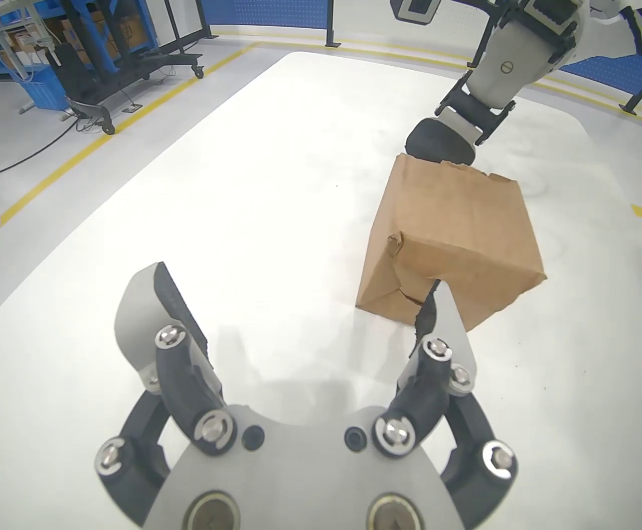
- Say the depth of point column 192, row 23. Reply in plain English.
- It's about 8.0 feet away.
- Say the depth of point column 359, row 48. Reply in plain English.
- The depth is 7.6 feet.
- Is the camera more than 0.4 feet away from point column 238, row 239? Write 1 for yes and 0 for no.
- 1
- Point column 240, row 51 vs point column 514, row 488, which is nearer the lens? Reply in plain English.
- I'd say point column 514, row 488.
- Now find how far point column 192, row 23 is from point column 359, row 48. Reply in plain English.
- I'd say 6.2 feet.
